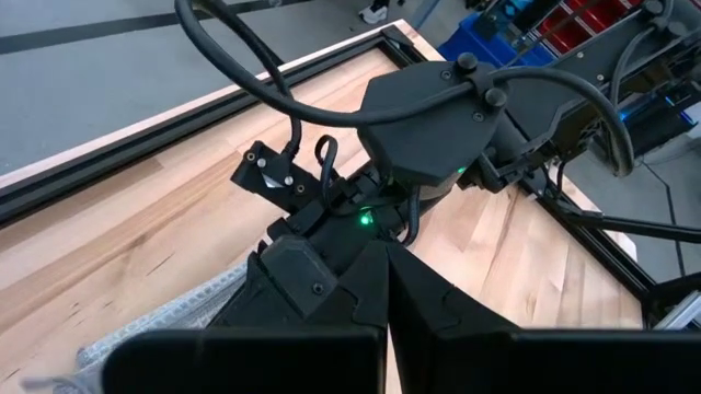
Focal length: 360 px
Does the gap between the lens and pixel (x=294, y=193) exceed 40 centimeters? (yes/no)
no
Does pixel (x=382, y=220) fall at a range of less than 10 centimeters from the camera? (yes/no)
no
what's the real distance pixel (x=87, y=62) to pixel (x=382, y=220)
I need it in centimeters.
155.4 centimeters
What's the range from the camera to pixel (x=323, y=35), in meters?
2.212 meters
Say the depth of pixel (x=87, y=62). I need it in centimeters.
128.6 centimeters
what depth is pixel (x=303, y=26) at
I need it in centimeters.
214.8 centimeters
